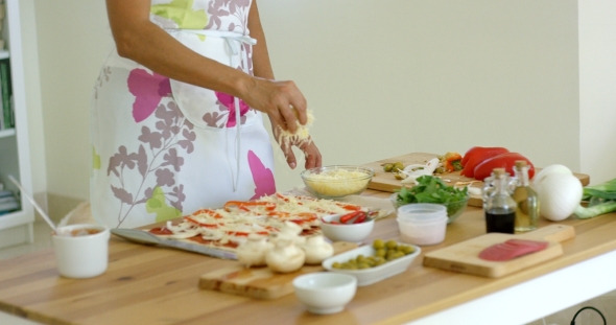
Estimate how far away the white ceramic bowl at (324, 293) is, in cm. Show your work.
Opposite edges: (293, 287), (357, 287)
Real span ≈ 11.5 cm
Apparent span = 357 − 293 = 64 px
Focal length ≈ 1340 px
Distance from the camera = focal length × real span / apparent span = 1340 × 11.5 / 64 = 240.8 cm
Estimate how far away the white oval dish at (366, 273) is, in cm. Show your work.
Opposite edges: (322, 265), (420, 248)
Real span ≈ 19.2 cm
Apparent span = √((420 − 322)² + (265 − 248)²) = 99 px
Distance from the camera = focal length × real span / apparent span = 1340 × 19.2 / 99 = 259.9 cm
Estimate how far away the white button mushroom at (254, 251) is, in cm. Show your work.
Opposite edges: (237, 248), (272, 247)
Real span ≈ 6.9 cm
Apparent span = √((272 − 237)² + (248 − 247)²) = 35 px
Distance from the camera = focal length × real span / apparent span = 1340 × 6.9 / 35 = 264.2 cm
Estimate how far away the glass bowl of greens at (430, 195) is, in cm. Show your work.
Opposite edges: (401, 188), (466, 206)
Real span ≈ 15.2 cm
Apparent span = √((466 − 401)² + (206 − 188)²) = 67 px
Distance from the camera = focal length × real span / apparent span = 1340 × 15.2 / 67 = 304.0 cm
